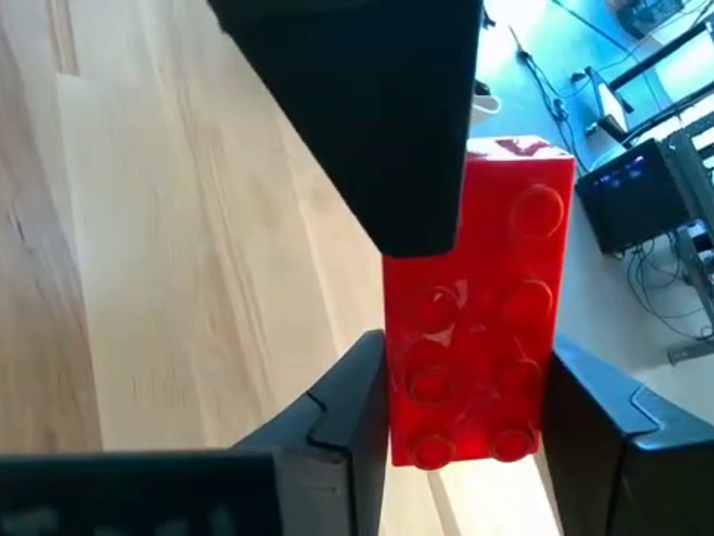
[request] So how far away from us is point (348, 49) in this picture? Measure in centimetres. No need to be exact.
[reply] 6 centimetres
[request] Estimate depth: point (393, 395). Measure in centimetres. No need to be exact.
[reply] 9 centimetres
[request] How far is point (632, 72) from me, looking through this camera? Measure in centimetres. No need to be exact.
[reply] 347 centimetres
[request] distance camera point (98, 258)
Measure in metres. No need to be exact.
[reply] 0.25 metres
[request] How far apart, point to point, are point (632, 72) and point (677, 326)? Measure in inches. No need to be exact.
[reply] 78 inches
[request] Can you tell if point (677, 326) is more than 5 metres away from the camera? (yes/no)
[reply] No
